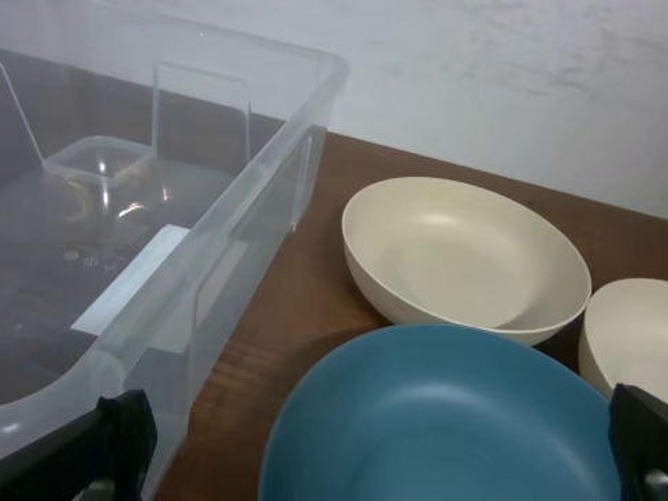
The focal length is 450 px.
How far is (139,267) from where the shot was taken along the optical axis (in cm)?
34.8

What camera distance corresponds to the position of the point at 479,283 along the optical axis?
0.395 m

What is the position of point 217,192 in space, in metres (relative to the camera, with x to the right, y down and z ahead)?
(-0.110, -0.055, 0.443)

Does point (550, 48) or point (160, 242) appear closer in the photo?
point (160, 242)

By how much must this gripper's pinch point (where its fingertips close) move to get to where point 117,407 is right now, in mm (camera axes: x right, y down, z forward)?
(-48, -5, -6)

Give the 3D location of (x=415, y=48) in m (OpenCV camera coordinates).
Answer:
(0.098, -0.242, 0.530)

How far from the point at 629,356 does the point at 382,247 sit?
22.2cm

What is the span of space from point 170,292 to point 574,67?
0.515 m

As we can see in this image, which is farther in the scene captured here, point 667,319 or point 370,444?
point 667,319

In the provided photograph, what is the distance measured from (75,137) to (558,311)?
476mm

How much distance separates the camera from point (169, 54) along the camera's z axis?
43.5 cm

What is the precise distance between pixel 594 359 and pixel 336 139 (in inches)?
16.88

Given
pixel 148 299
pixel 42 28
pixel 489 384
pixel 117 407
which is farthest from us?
pixel 42 28

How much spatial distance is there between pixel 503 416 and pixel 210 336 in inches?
7.23

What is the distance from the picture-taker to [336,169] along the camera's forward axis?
1.758 ft

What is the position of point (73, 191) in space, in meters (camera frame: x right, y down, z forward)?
(-0.227, -0.052, 0.411)

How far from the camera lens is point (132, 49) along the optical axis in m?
0.440

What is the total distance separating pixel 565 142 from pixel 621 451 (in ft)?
1.780

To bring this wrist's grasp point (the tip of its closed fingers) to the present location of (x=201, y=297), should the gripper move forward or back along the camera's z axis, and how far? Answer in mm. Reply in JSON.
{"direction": "forward", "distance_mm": 130}

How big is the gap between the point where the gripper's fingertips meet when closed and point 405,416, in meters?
0.192

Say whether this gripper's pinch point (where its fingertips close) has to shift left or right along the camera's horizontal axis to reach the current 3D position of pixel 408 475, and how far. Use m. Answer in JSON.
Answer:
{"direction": "right", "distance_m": 0.034}

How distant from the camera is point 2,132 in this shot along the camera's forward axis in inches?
15.01

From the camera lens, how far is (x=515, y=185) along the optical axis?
22.48 inches

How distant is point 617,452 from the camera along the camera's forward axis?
0.271 feet

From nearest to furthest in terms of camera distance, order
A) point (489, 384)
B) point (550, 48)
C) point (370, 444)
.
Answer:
point (370, 444)
point (489, 384)
point (550, 48)

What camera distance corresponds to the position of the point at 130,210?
0.402 metres

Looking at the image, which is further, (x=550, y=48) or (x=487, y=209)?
(x=550, y=48)
